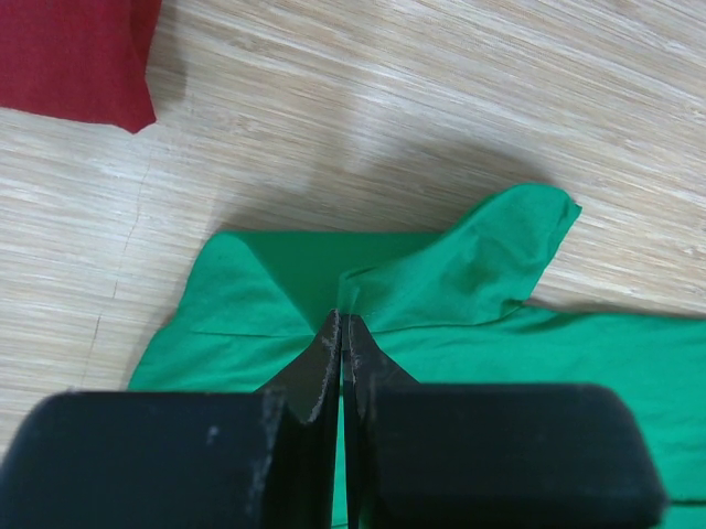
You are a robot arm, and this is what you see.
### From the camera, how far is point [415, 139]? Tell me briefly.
Close to 20.8 centimeters.

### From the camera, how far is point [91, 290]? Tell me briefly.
Close to 22.5 centimeters.

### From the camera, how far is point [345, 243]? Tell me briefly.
Close to 22.3 centimeters.

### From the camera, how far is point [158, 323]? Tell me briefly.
Close to 24.0 centimeters.

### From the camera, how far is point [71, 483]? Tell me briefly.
Close to 2.9 centimeters.

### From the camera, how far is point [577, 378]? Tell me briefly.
Close to 29.9 centimeters.

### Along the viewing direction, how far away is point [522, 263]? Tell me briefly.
I'd estimate 23.9 centimeters.

